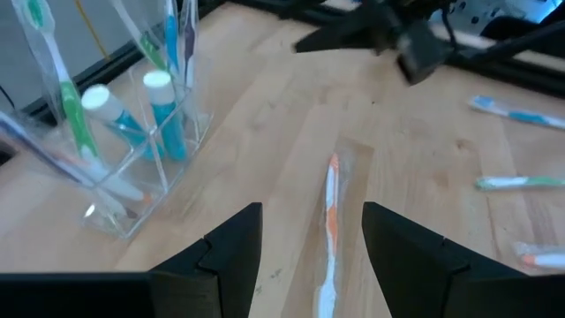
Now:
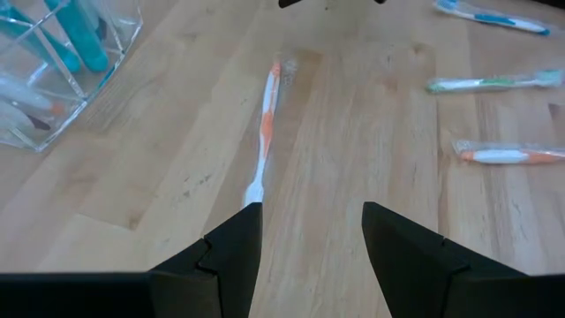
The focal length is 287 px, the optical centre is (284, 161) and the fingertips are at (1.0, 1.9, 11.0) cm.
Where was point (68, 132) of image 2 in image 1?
[150, 219]
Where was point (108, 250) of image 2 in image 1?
out of view
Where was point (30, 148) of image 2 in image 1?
[119, 235]
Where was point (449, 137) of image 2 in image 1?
[505, 238]
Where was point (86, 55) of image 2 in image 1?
[170, 145]
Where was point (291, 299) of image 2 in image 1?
out of view
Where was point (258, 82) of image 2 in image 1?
[318, 174]
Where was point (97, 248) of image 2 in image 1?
out of view
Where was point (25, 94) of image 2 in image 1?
[124, 186]
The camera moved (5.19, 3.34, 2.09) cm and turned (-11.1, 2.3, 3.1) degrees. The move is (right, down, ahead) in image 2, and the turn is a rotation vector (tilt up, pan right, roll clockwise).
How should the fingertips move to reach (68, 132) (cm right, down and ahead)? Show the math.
Match in image 1: (150, 219)
Lens distortion: small
Without the rotation = (150, 219) rotated by (11.1, -2.3, -3.1) degrees = (141, 171)
Shift in x = 141 - 68 = 73 px
Pixels from centre = 141 - 284 = -143 px
Depth = (focal length * move right - pixels from centre * move ahead) / shift = (287 * 5.19 - (-143) * 2.09) / 73 = (1489.53 - (-298.87)) / 73 = 1788.4 / 73 = 24.5 cm
Right of the camera ~ -18.7 cm
Down from the camera ~ -2.6 cm
Offset = (right, down, depth) - fingertips = (-18.7, -2.6, 24.5) - (1.0, 1.9, 11.0) = (-19.7, -4.5, 13.5) cm
If I closed now, would that point be between the fingertips? no
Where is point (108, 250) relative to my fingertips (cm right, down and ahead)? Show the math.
Match in image 1: out of view, so can't triangulate
Depth by eye ~ 20.0 cm
Right of the camera ~ -12.5 cm
Down from the camera ~ 6.2 cm
Offset = (right, down, depth) - fingertips = (-12.5, 6.2, 20.0) - (1.0, 1.9, 11.0) = (-13.5, 4.3, 9.0) cm
If I closed now, would that point be between the fingertips? no
